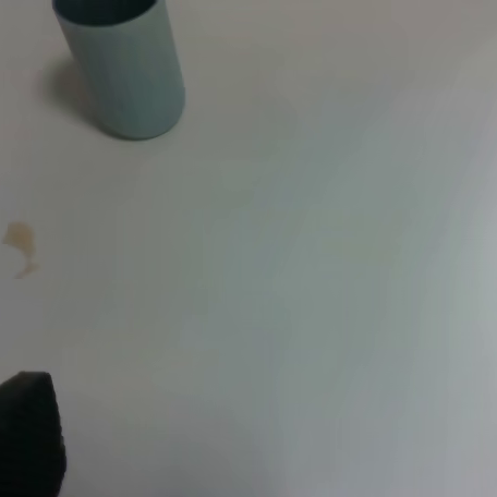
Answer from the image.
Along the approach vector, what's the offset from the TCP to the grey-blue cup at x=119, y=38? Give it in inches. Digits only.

13.4

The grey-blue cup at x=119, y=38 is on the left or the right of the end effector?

left

